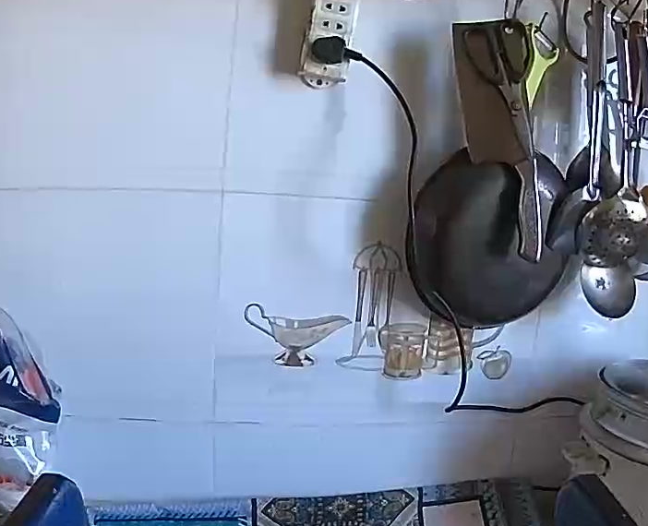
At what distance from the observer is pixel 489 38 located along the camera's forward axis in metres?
0.62

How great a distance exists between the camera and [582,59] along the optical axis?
687 mm

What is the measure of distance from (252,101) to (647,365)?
65.3cm

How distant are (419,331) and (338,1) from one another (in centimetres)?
43.1

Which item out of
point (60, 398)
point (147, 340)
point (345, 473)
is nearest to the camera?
point (60, 398)

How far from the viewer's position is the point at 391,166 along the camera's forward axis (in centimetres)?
69.9

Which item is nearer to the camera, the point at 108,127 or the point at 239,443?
the point at 108,127

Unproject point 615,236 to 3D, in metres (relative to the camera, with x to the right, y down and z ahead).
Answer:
(0.378, -0.042, 0.670)

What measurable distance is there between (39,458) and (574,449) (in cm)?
70.0

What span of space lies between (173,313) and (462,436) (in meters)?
0.44

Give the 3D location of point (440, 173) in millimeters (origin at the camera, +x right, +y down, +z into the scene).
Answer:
(139, -109, 663)

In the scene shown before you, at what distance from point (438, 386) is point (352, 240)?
238 mm

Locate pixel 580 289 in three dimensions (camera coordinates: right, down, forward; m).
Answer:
(0.376, 0.032, 0.774)

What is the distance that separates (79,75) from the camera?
24.15 inches

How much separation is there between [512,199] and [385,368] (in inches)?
10.86

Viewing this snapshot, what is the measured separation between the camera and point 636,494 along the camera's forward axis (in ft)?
1.96

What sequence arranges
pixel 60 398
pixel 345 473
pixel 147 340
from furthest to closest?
pixel 345 473, pixel 147 340, pixel 60 398

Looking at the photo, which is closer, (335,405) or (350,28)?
(350,28)

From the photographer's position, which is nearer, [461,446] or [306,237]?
[306,237]

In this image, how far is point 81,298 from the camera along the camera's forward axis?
657mm

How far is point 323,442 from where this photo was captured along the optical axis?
740 mm

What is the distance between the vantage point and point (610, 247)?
2.244ft

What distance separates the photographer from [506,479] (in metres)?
0.80
